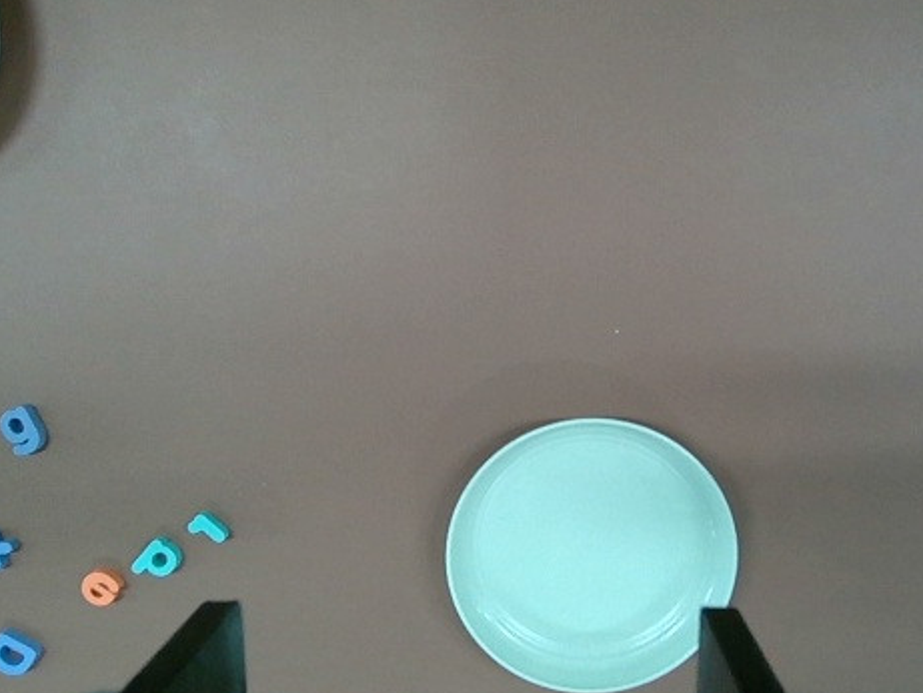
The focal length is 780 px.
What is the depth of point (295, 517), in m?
0.55
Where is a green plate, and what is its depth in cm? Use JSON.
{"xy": [593, 537], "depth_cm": 54.6}
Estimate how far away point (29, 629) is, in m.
0.57
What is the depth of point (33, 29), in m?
0.50
